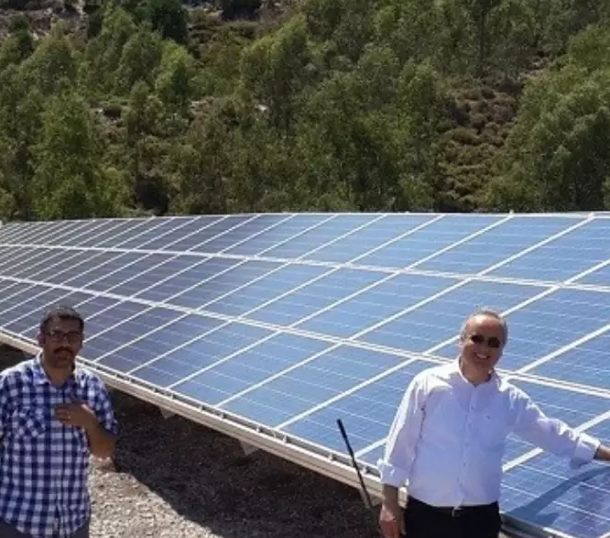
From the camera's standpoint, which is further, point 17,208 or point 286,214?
point 17,208

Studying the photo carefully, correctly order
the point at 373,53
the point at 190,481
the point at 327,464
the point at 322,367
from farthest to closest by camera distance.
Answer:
1. the point at 373,53
2. the point at 190,481
3. the point at 322,367
4. the point at 327,464

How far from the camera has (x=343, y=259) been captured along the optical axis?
16.4m

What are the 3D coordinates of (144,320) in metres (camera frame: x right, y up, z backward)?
(-2.16, -0.69, -17.20)

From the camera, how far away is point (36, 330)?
19096mm

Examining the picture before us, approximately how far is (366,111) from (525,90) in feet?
44.3

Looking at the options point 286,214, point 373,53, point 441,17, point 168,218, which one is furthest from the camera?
point 441,17

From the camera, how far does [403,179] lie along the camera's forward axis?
44.5m

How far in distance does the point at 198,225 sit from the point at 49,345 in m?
16.6

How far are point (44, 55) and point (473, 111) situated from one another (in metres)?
27.7

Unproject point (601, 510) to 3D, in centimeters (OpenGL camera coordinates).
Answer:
(173, -141, -727)

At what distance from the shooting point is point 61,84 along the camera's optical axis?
7475 centimetres

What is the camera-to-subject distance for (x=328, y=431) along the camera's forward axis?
1063cm

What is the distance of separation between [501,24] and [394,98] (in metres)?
23.1

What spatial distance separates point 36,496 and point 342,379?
478 cm

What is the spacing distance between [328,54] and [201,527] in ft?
219

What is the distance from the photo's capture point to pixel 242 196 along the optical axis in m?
44.6

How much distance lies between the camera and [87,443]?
729cm

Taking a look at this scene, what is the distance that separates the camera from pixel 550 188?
46062 millimetres

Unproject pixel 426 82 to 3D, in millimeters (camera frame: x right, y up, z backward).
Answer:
(5349, 8215, -54944)

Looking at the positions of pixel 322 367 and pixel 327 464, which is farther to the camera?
pixel 322 367

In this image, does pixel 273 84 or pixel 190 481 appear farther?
pixel 273 84

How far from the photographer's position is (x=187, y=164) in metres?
46.1
